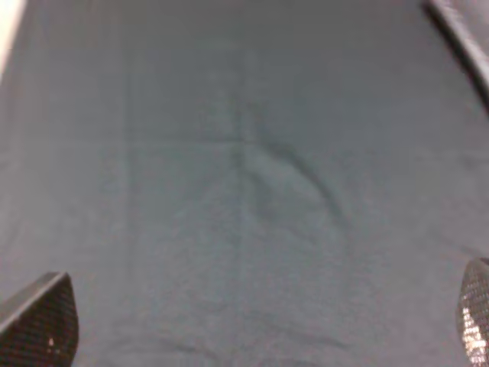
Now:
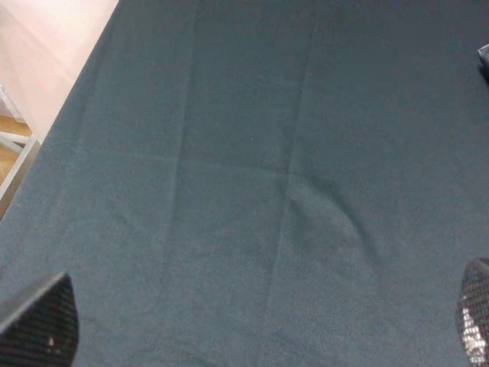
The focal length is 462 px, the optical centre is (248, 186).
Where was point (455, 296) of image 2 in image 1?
[421, 243]
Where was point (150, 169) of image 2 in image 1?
[98, 157]
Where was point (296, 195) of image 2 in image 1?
[254, 164]
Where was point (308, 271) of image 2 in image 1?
[275, 240]
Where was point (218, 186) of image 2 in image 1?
[172, 166]
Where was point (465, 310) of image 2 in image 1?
on the gripper
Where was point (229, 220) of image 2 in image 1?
[189, 200]
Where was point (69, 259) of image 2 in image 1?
[26, 265]
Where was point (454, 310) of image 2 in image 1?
on the gripper
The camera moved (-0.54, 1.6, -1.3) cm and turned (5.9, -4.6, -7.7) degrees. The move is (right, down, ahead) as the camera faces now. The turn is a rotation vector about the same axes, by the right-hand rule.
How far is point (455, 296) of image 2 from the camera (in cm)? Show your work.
Match in image 1: (421, 243)
Lens distortion: small
Without the rotation = (421, 243) rotated by (-5.9, 4.6, 7.7) degrees = (456, 322)
Parallax in y = 322 - 296 = 26 px
Pixels from centre = 322 - 186 = 136 px
Depth = (focal length × move down - pixels from centre × move ahead) / parallax = (462 × 1.6 - 136 × (-1.3)) / 26 = (739.2 - (-176.8)) / 26 = 916 / 26 = 35.2 cm
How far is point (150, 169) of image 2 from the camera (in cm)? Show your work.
Match in image 1: (98, 157)
Lens distortion: small
Without the rotation = (98, 157) rotated by (-5.9, 4.6, 7.7) degrees = (140, 188)
Parallax in y = 188 - 169 = 19 px
Pixels from centre = 188 - 186 = 2 px
Depth = (focal length × move down - pixels from centre × move ahead) / parallax = (462 × 1.6 - 2 × (-1.3)) / 19 = (739.2 - (-2.6)) / 19 = 741.8 / 19 = 39.0 cm
